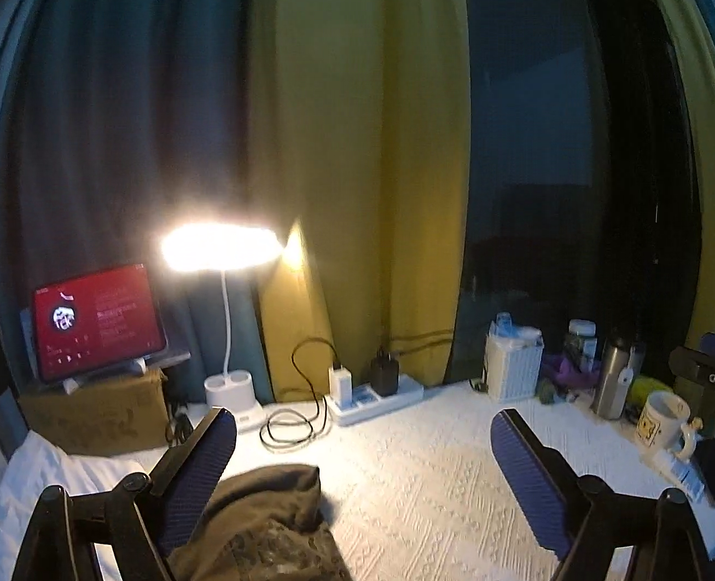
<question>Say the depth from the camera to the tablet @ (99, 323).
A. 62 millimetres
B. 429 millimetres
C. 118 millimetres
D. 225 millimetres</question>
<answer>B.</answer>
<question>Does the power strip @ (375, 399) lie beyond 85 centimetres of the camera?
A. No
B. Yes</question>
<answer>A.</answer>
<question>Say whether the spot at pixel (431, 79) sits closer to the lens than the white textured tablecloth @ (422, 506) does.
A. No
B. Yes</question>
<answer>A.</answer>
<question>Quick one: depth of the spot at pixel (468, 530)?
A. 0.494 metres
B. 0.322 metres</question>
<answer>B.</answer>
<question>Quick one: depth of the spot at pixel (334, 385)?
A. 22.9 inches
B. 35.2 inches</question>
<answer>A.</answer>
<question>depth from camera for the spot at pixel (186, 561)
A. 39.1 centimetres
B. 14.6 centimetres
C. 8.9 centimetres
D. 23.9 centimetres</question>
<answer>D.</answer>
